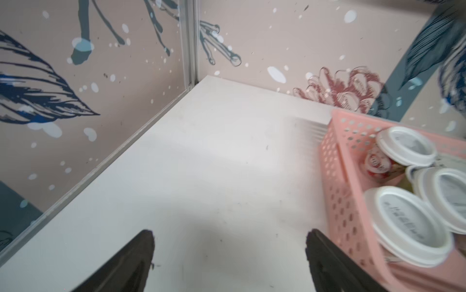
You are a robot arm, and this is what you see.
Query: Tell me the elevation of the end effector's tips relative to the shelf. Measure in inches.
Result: 4.8 inches
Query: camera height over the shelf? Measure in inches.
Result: 8.8 inches
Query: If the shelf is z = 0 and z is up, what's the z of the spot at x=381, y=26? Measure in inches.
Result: 7.3 inches
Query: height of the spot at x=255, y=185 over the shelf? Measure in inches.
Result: 0.0 inches
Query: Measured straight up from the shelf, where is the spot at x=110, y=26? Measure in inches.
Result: 6.0 inches
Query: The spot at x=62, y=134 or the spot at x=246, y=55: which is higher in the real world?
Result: the spot at x=246, y=55
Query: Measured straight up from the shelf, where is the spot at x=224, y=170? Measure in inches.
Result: 0.0 inches
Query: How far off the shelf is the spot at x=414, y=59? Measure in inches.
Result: 5.4 inches
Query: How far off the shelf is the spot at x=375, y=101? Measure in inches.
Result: 1.2 inches
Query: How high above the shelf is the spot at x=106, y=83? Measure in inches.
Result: 3.0 inches
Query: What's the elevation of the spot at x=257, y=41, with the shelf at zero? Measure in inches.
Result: 4.6 inches
